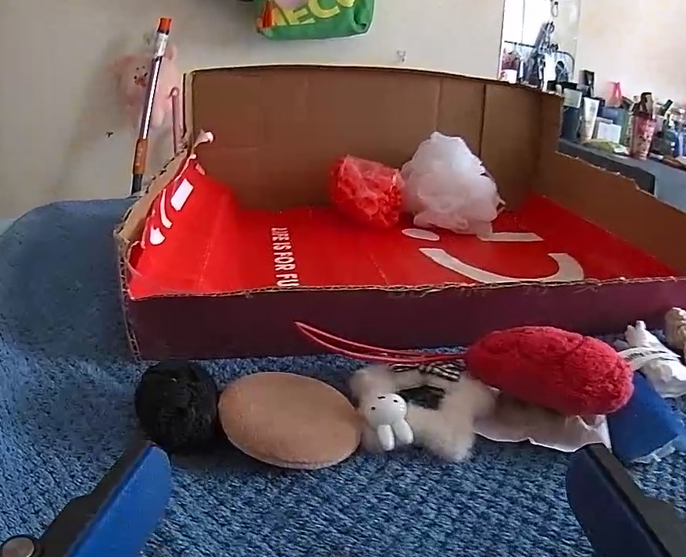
true distance the spot at pixel (489, 275) to the spot at pixel (52, 103): 1470 millimeters
true distance the spot at pixel (4, 98) to the spot at pixel (512, 31): 1663 millimeters
true distance the spot at pixel (68, 495) to the spot at pixel (31, 22): 1592 millimeters
camera range to the spot at pixel (31, 22): 1120 millimeters
farthest of the spot at pixel (4, 98) and the spot at pixel (68, 495): The spot at pixel (4, 98)
the spot at pixel (489, 275) depth: 330 millimeters
the spot at pixel (512, 31) z-depth: 1371 millimeters
